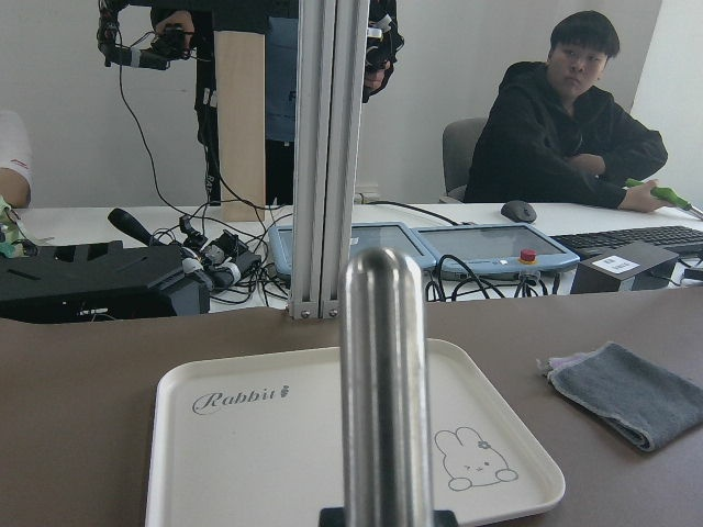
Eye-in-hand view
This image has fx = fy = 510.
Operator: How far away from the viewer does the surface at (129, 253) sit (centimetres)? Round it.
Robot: 68cm
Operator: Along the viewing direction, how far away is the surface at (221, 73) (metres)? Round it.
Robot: 1.03m
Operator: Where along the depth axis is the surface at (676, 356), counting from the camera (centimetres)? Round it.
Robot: 59cm
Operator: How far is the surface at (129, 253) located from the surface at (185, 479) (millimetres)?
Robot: 392mm
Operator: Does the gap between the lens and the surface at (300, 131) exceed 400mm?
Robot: yep
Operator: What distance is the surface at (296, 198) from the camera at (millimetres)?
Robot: 536mm
